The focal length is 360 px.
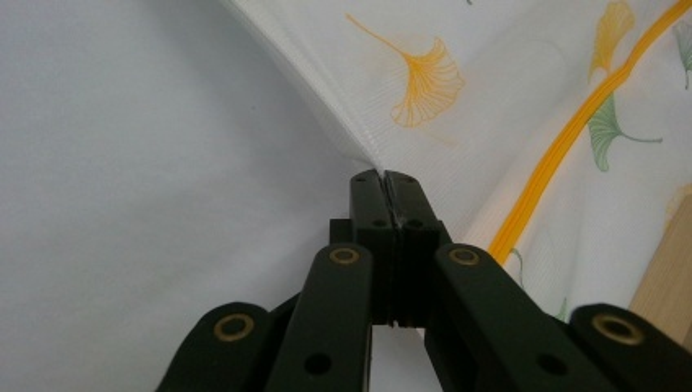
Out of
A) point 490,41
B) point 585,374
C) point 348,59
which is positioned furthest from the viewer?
point 490,41

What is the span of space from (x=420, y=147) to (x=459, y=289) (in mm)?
108

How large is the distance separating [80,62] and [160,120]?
3.0 centimetres

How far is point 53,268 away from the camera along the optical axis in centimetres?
10.6

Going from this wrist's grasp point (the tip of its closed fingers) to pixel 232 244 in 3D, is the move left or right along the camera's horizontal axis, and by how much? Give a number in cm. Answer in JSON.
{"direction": "left", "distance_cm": 5.0}

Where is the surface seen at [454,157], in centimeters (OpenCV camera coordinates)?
(5.3, -1.9, 17.3)

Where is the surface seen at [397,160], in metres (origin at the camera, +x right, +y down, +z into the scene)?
(0.023, -0.016, 0.158)

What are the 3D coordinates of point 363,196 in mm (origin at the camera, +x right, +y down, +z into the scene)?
(5, 0, 98)

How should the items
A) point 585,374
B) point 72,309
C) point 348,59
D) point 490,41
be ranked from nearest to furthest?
point 585,374 < point 72,309 < point 348,59 < point 490,41

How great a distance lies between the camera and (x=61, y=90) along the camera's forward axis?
0.114 meters

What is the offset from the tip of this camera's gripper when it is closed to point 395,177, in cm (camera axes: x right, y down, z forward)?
(0.6, -0.8, 0.3)

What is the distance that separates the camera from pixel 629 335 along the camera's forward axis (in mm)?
58

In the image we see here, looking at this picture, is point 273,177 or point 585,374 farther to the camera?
point 273,177

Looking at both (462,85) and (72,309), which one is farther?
(462,85)

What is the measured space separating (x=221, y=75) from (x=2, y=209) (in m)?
0.079

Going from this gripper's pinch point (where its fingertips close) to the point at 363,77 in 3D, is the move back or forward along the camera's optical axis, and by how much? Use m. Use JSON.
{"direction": "forward", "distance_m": 0.043}

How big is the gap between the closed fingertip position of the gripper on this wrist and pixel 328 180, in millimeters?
30

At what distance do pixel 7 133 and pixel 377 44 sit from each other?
0.139m

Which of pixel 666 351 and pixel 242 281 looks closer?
pixel 666 351

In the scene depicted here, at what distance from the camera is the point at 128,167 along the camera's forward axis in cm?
11.7

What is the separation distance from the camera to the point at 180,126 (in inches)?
4.92

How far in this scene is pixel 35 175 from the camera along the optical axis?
108 mm

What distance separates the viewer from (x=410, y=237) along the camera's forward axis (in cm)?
8.4

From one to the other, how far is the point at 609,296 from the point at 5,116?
0.292 m

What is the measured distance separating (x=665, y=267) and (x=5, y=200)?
33.4 centimetres

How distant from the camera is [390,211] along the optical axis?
3.65 inches

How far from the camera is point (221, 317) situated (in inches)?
2.38
